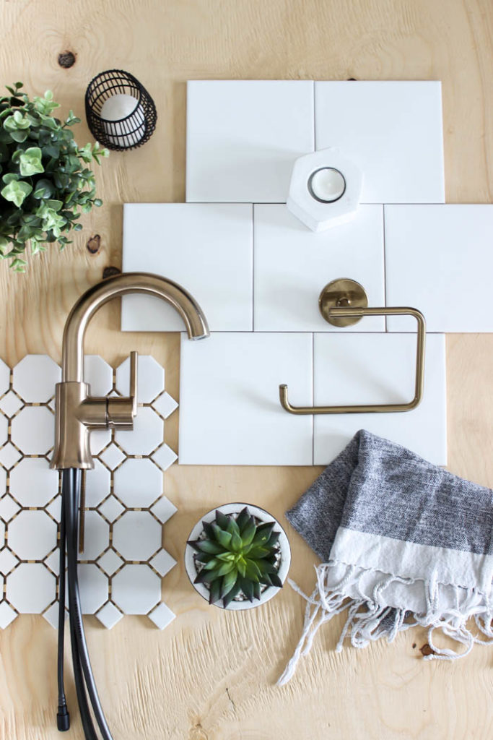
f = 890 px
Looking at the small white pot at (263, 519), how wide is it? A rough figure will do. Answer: 11 cm
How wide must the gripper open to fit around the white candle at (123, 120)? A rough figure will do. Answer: 4 cm
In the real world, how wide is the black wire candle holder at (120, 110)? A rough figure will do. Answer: 8 cm
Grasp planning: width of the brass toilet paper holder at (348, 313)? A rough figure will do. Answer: 17 cm
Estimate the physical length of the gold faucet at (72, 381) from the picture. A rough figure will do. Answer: 24 cm
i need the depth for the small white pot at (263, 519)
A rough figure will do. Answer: 94 cm
